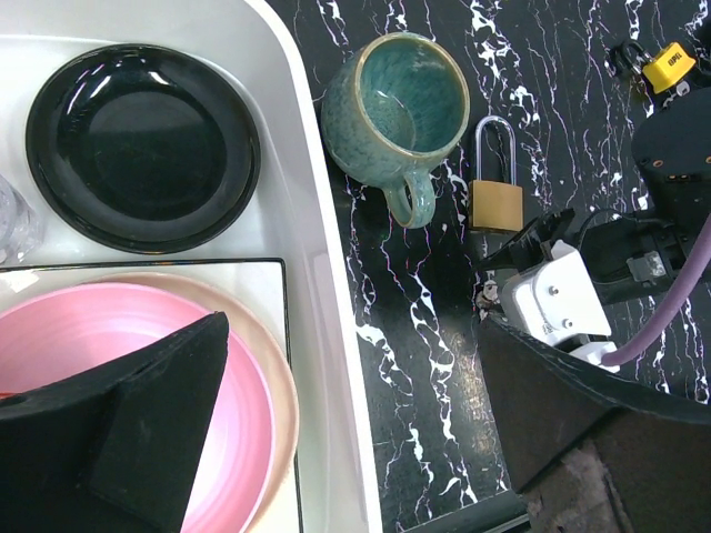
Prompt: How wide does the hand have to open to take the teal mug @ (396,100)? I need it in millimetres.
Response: Approximately 103 millimetres.

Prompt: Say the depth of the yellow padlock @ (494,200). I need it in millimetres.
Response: 409 millimetres from the camera.

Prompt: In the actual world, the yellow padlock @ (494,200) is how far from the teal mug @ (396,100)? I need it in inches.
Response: Roughly 5.1 inches in a straight line.

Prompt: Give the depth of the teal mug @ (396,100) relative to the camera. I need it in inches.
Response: Roughly 15.1 inches.

